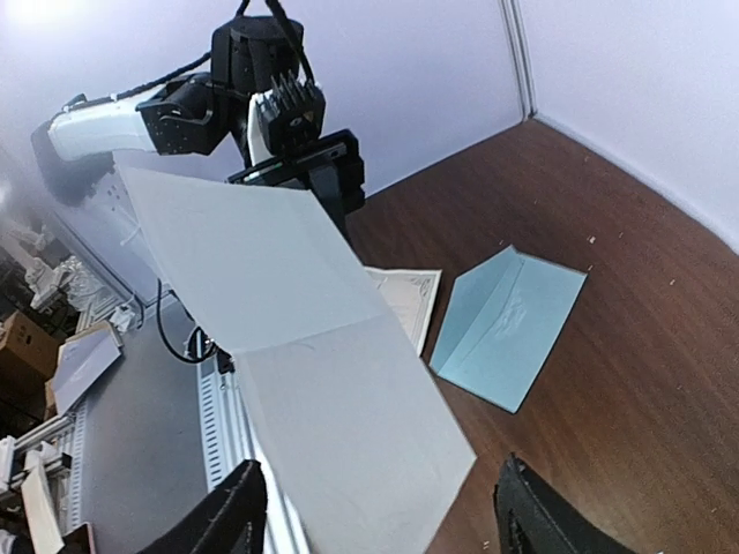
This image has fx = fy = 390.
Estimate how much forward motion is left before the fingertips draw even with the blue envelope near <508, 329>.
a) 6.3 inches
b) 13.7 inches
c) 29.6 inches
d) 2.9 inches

b)

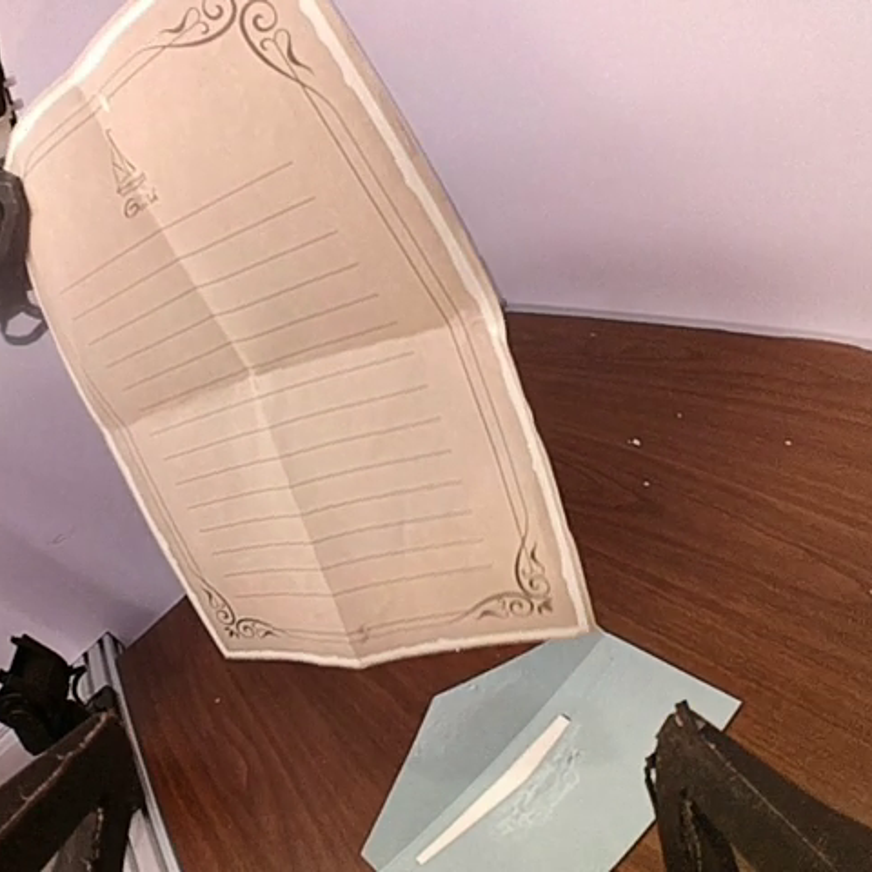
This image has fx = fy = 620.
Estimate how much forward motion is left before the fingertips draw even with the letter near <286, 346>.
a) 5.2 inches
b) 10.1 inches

a)

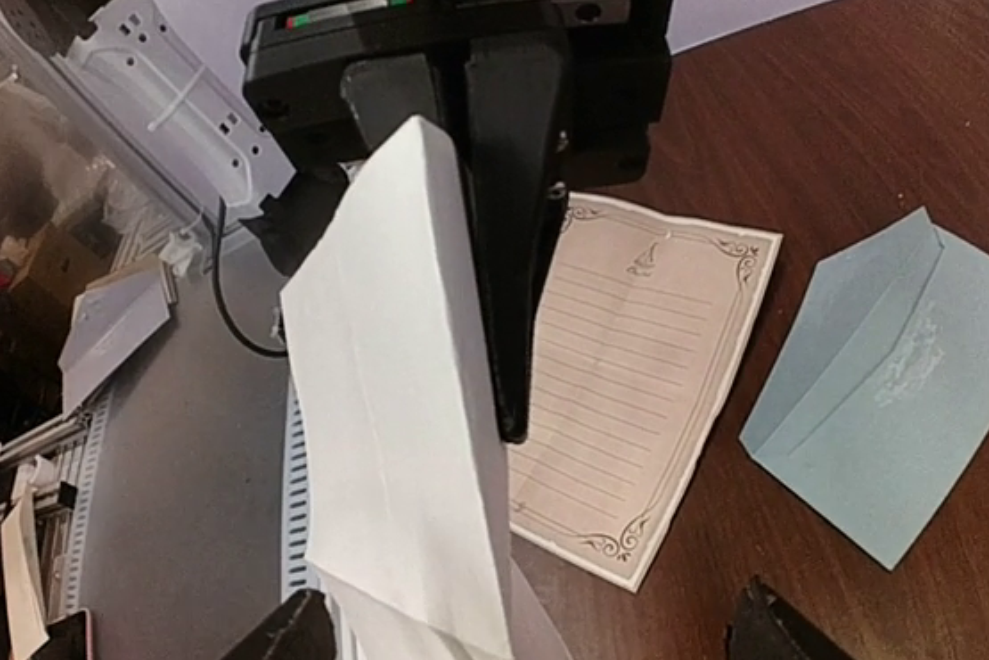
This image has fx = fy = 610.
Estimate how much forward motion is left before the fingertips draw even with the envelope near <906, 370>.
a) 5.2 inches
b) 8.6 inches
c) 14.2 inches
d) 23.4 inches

b)

